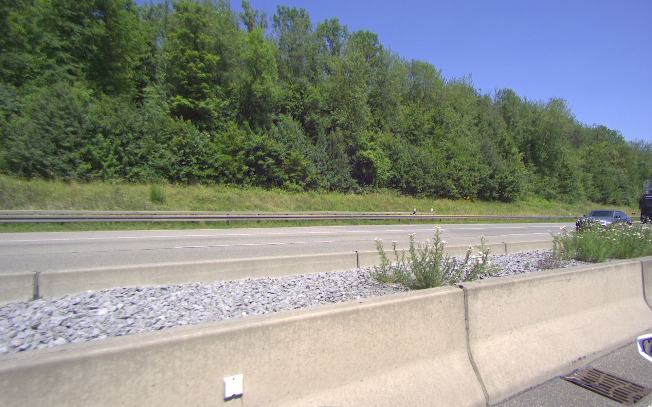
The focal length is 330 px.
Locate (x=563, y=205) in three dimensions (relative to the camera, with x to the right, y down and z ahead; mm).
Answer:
(37246, -45, 52899)

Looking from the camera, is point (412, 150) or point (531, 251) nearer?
point (531, 251)

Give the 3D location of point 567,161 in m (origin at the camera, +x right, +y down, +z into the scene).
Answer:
(43.09, -7.71, 60.13)

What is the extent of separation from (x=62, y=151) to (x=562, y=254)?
86.7 feet

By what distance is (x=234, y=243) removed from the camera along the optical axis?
1130 centimetres

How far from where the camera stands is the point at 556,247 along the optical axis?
6632 millimetres

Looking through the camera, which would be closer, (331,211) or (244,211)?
(244,211)

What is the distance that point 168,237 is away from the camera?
12.6 m

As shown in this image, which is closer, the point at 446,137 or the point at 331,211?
the point at 331,211

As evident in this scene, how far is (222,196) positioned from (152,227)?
752cm

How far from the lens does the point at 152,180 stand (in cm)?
2408

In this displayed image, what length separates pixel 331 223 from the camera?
2321 cm

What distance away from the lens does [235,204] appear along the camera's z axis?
24473 millimetres

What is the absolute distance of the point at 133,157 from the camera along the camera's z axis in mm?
24175

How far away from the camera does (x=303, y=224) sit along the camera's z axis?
72.3ft

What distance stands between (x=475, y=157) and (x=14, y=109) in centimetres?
4578

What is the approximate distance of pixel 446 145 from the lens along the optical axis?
141ft

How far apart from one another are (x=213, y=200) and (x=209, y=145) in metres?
7.19

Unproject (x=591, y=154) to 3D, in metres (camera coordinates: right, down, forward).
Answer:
(57.86, -10.95, 73.56)

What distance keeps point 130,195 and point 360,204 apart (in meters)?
18.2

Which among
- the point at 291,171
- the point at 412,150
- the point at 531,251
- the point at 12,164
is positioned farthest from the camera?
the point at 412,150

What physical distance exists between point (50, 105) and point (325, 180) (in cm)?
2075

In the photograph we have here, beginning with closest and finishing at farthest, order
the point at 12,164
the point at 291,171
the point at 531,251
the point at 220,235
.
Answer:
the point at 531,251 < the point at 220,235 < the point at 12,164 < the point at 291,171
